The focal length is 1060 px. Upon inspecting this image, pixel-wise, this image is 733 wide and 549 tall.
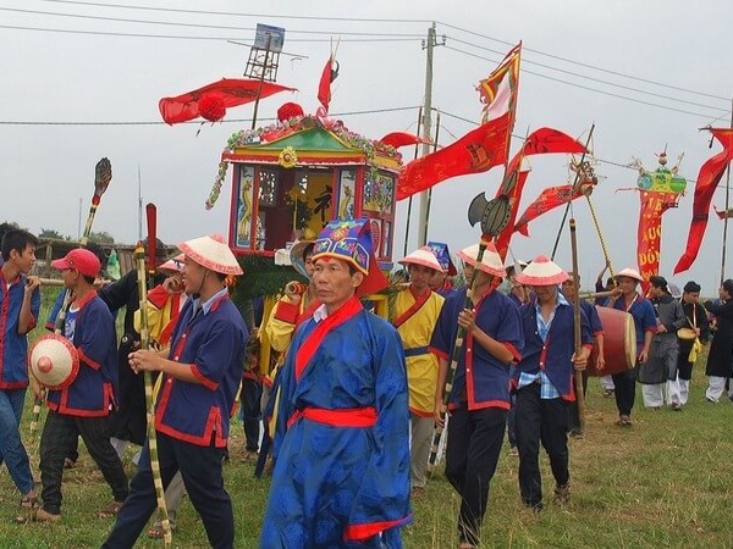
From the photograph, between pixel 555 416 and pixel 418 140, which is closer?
pixel 555 416

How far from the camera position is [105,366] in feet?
22.0

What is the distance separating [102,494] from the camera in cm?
750

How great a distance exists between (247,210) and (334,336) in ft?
15.2

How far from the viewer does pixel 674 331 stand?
14.2 m

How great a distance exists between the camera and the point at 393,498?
4276 millimetres

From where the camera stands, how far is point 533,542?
6575 mm

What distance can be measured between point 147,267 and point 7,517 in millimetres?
1870

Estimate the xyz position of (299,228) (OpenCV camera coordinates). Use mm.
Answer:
(-602, -415, 9561)

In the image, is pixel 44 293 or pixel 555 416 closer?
pixel 555 416

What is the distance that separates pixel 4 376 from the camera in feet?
22.0

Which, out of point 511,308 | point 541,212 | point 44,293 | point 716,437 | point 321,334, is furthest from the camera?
point 44,293

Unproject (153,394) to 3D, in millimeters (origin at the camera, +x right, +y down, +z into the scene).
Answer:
(-1160, 655, 5770)

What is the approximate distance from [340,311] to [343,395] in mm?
367

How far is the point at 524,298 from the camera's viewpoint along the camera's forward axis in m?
8.45

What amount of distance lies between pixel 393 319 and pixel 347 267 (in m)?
3.73

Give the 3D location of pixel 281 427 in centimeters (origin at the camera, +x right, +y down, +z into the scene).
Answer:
(-37, 68, 466)

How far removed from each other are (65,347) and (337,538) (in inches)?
110

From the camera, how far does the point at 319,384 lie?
4.42 metres

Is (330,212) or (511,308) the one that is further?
(330,212)

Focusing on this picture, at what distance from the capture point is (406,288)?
832 cm

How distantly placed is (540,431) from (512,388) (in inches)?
14.6

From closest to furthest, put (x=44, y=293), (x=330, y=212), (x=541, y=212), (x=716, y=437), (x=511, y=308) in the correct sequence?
(x=511, y=308) < (x=330, y=212) < (x=716, y=437) < (x=541, y=212) < (x=44, y=293)
